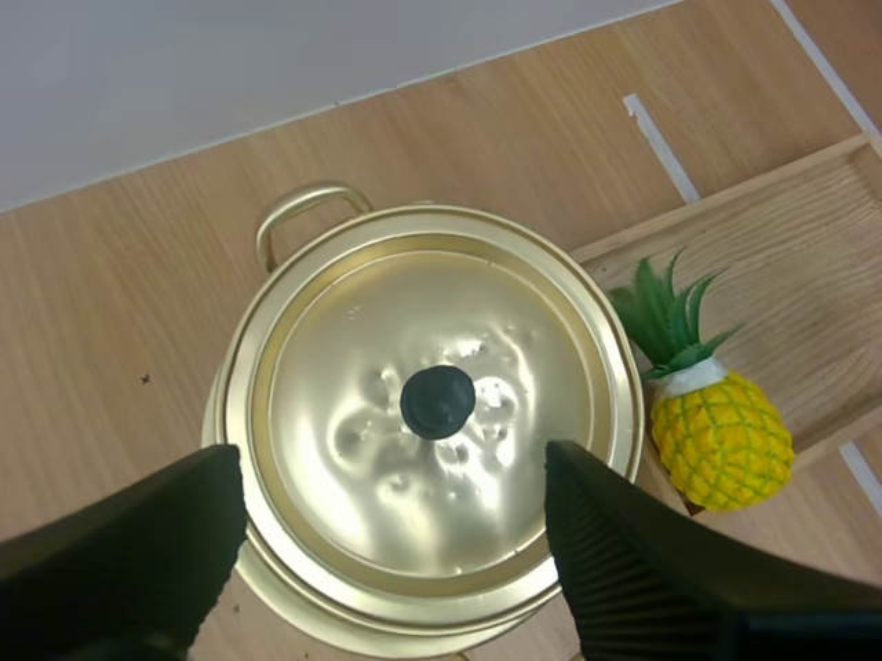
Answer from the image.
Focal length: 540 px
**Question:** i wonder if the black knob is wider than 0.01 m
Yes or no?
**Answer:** Yes

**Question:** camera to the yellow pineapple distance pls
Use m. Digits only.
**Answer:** 0.243

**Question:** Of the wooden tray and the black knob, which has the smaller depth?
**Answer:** black knob

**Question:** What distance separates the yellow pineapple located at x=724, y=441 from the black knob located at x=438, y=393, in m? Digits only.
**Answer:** 0.142

